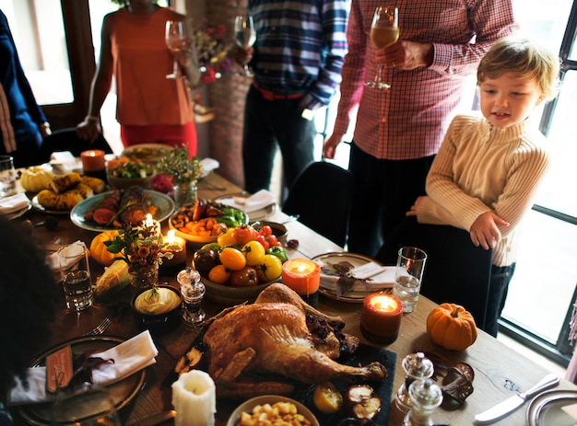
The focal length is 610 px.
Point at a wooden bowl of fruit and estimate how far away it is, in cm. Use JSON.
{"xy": [239, 265], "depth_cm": 138.2}
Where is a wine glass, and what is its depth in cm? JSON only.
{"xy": [383, 37], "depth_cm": 175.2}
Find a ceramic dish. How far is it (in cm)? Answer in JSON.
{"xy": [95, 200], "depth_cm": 181.2}
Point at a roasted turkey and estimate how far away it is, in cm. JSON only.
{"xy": [278, 346], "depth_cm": 116.5}
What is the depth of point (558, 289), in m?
2.376
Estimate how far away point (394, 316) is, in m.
1.298
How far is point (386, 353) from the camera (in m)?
1.292
